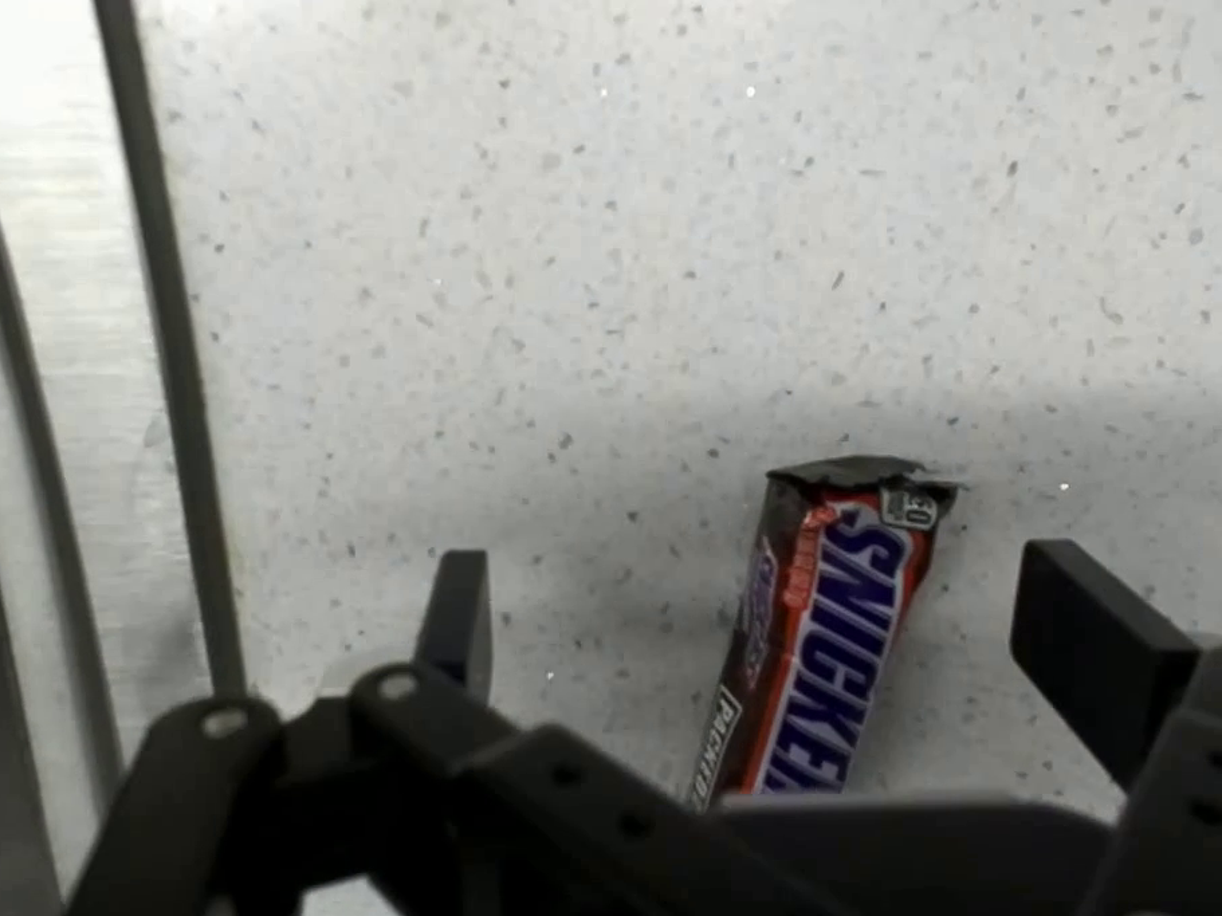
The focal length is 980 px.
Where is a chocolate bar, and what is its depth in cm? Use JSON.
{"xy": [821, 632], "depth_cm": 19.0}
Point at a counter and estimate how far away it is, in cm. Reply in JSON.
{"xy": [640, 268], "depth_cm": 19.7}
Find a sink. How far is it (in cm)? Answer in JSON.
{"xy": [83, 335], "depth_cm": 19.4}
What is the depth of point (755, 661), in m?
0.202
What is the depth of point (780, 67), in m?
0.189
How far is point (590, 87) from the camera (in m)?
0.188
